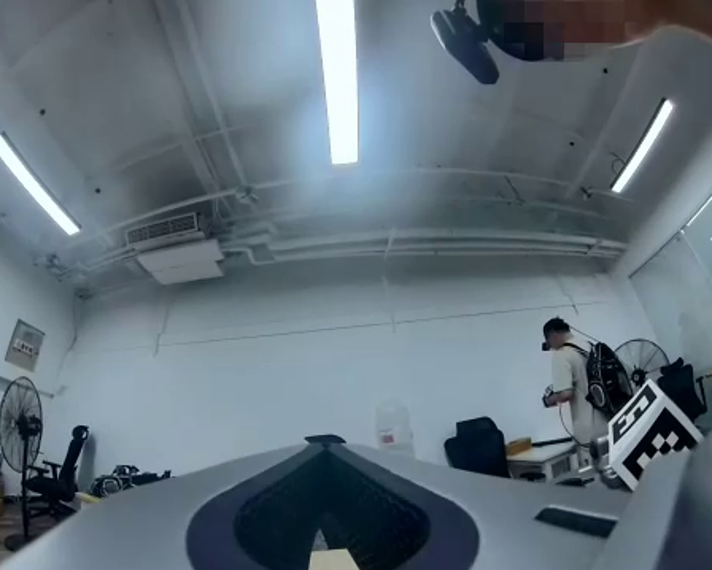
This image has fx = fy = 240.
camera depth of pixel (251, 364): 2124 millimetres
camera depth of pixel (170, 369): 2034 millimetres
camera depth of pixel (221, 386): 1977 millimetres
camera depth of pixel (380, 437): 1625 millimetres
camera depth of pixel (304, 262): 2840 millimetres
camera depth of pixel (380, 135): 2444 millimetres
